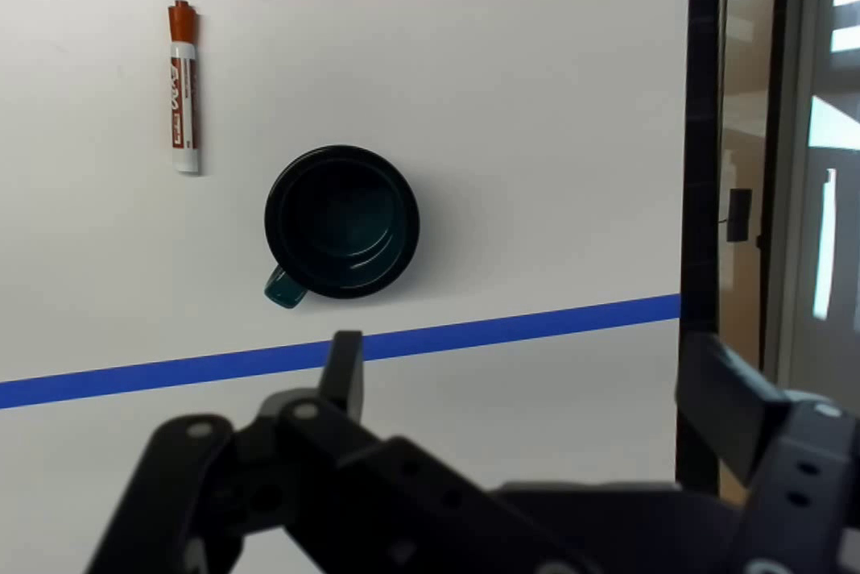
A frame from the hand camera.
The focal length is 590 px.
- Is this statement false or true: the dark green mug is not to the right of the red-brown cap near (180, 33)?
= false
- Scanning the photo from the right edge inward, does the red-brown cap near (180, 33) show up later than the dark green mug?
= yes
